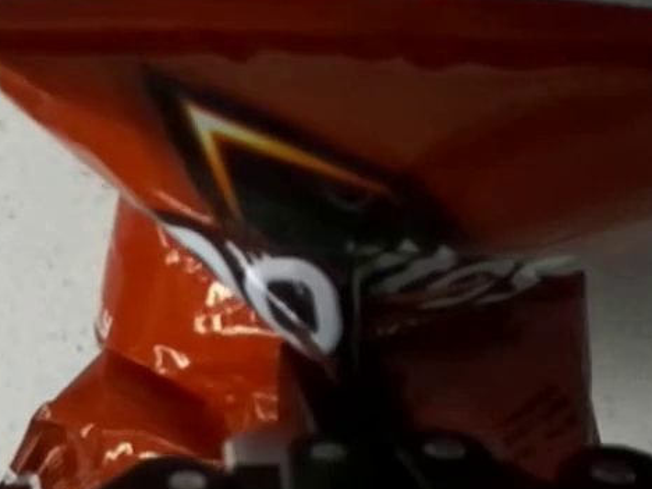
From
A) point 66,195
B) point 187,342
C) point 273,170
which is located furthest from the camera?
point 66,195

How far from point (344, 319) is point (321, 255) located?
0.01 m

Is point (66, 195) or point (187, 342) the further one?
point (66, 195)

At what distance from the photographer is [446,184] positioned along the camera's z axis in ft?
0.43

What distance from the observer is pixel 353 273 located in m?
0.14

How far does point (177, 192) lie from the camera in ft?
0.43

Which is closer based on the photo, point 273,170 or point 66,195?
point 273,170

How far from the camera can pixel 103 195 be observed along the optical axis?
23.8 cm

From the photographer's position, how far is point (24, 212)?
0.783ft

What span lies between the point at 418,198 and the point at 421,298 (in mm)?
23

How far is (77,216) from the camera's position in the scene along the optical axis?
239mm

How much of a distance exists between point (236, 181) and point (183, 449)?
47 mm

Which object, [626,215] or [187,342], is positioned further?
[187,342]

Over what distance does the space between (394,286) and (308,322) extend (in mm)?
13

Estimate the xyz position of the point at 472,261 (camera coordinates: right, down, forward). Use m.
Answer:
(0.019, 0.002, 0.141)

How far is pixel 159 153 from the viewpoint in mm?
127

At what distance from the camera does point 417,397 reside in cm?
15.0

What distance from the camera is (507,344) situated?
16.0 centimetres

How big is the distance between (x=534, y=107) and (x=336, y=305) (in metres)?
0.04

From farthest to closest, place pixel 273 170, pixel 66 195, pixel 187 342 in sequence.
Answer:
pixel 66 195 → pixel 187 342 → pixel 273 170

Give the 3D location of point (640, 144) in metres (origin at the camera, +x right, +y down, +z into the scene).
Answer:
(0.036, -0.012, 0.131)

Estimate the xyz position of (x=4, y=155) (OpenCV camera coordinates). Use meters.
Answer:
(-0.075, -0.021, 0.232)
